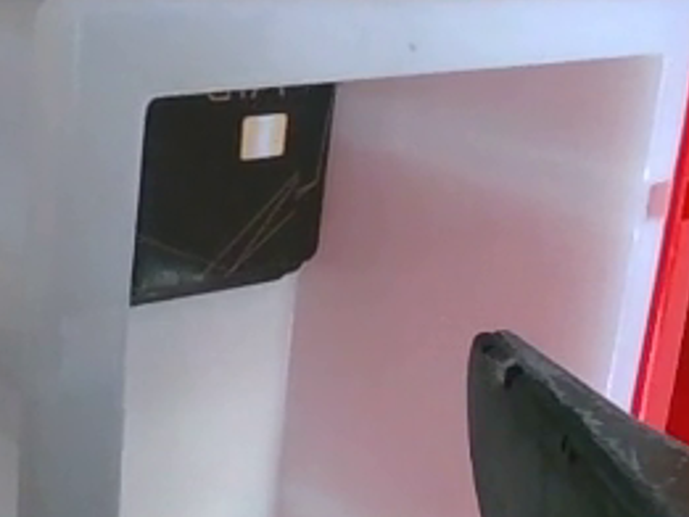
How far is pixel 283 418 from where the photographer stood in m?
0.26

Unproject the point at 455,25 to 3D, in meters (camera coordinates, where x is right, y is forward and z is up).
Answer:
(0.014, 0.146, 0.030)

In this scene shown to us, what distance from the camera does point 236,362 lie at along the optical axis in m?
0.24

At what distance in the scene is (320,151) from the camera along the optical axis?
0.754ft

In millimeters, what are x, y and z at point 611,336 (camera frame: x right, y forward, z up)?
(45, 197, -13)

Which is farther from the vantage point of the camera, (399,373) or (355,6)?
(399,373)

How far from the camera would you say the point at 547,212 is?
200mm

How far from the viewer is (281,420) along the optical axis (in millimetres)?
261

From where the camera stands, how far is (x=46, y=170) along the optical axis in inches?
4.37

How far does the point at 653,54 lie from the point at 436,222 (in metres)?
0.06

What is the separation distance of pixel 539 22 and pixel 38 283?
0.266 ft

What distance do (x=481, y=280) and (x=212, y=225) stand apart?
51mm

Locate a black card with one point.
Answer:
(233,196)

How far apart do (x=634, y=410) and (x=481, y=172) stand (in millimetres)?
50

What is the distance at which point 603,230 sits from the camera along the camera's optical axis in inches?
7.60

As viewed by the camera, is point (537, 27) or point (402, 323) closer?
point (537, 27)

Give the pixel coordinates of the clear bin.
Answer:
(83,317)

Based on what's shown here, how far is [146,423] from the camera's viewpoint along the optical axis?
0.760ft
